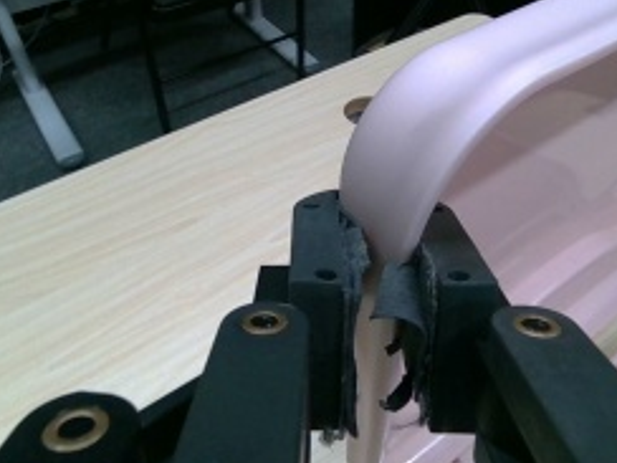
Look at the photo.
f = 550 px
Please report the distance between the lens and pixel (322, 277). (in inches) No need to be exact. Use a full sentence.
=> The depth of pixel (322, 277) is 3 in.
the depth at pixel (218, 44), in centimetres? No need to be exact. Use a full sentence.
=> From the viewpoint of this photo, pixel (218, 44) is 178 cm away.
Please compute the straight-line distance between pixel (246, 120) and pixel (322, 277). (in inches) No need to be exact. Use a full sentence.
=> The direct distance between pixel (246, 120) and pixel (322, 277) works out to 19 in.
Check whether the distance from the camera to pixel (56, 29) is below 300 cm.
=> Yep
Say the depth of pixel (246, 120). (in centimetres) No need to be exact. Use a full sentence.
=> From the viewpoint of this photo, pixel (246, 120) is 54 cm away.
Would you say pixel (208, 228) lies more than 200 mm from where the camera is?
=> Yep
